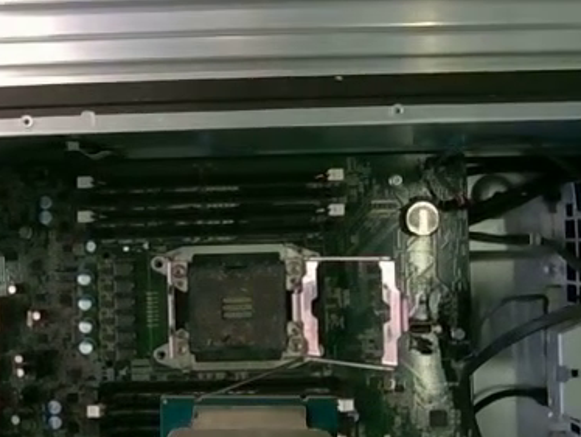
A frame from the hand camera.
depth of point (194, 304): 37.0 cm
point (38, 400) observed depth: 35.7 cm
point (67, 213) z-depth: 36.4 cm
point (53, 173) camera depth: 36.5 cm
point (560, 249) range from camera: 40.1 cm
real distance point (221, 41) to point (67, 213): 14.9 cm
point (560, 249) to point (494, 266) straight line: 3.9 cm
